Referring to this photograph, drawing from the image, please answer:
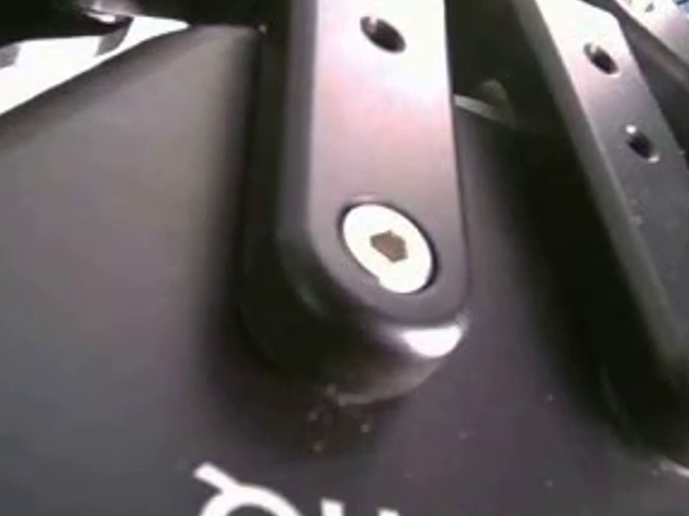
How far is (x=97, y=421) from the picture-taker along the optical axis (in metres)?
0.06

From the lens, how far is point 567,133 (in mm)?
102

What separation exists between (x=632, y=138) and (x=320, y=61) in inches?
1.51

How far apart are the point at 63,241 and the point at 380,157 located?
28mm

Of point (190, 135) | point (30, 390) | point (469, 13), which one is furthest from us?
point (469, 13)

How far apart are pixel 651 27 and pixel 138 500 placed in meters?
0.10

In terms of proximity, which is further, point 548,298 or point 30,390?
point 548,298

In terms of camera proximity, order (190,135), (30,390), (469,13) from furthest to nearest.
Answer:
(469,13) > (190,135) > (30,390)

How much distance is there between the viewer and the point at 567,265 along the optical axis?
0.10 m

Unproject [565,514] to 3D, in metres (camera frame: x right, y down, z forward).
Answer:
(0.018, 0.021, 0.075)

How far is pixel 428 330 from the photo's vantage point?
0.07 metres

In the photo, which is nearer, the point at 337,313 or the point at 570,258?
the point at 337,313

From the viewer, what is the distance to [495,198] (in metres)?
0.10

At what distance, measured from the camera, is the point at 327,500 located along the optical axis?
66mm

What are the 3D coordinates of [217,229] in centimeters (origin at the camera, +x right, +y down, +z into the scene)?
(-1.0, -0.2, 7.9)

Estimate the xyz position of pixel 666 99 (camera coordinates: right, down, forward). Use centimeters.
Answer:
(4.3, -2.1, 12.9)

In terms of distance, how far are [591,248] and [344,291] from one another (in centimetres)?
3.4

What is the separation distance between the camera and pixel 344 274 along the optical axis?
0.235ft

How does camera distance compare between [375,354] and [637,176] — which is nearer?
[375,354]

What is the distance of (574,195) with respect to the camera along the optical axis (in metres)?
0.10

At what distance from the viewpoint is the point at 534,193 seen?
0.10 meters
